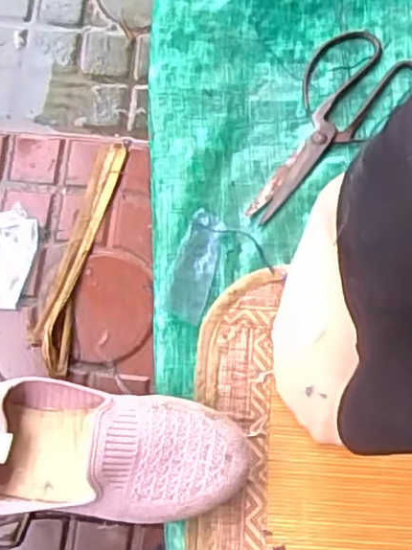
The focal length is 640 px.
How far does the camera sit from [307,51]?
575 mm

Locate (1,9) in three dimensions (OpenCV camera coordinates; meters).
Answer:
(-0.190, -0.247, 0.594)

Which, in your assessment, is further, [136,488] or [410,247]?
[136,488]

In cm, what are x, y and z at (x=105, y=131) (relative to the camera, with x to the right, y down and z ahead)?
(-8.8, -12.6, 56.1)

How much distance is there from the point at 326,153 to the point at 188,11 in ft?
0.569

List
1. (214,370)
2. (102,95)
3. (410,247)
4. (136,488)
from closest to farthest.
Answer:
(410,247) < (136,488) < (214,370) < (102,95)

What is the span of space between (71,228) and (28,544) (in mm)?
247

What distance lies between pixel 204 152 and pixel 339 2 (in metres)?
0.197

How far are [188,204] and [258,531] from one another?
0.257 metres

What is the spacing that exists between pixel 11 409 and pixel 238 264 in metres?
0.209

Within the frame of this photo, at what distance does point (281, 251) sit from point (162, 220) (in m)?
0.102

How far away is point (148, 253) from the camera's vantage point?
0.531 metres

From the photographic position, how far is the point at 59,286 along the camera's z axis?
1.679 feet

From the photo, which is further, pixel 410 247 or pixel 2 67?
pixel 2 67

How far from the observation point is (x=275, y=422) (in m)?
0.496

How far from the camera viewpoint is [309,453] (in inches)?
19.32

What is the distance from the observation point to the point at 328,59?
1.883 ft

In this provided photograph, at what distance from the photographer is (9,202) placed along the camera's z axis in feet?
1.778

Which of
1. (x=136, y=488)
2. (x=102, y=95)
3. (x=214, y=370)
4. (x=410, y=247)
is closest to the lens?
(x=410, y=247)

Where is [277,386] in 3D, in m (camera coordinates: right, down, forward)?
(0.055, 0.087, 0.495)

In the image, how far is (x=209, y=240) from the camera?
52.4cm

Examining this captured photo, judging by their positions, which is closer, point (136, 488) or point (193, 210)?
point (136, 488)

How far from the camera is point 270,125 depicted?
0.562m
